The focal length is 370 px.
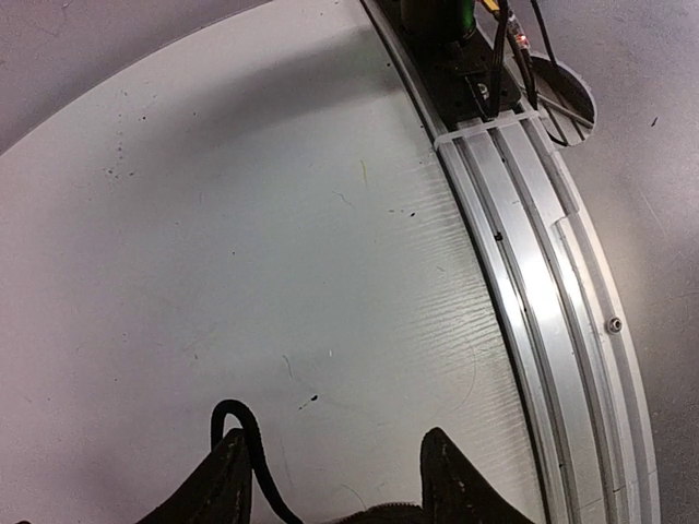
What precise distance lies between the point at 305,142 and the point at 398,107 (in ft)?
0.27

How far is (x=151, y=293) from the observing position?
0.28 m

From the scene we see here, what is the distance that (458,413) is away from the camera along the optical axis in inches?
8.86

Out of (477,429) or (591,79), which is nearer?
(477,429)

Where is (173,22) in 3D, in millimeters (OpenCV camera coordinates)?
(-204, -284, 361)

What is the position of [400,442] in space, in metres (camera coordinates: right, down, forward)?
(0.040, 0.126, 0.226)

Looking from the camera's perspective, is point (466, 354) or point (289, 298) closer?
point (466, 354)

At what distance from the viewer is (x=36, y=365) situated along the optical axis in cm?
29.2

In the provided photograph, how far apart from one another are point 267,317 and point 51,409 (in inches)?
10.41

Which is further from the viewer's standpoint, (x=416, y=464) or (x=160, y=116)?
(x=160, y=116)

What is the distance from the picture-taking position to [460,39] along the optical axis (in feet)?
0.86

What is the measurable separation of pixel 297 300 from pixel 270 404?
78mm

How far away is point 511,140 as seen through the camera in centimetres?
25.4

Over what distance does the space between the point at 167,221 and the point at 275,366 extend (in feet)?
0.51

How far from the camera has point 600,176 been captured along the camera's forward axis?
23.4 centimetres

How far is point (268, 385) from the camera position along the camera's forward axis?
0.822 feet

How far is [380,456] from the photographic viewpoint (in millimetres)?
226

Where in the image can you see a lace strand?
(257,453)
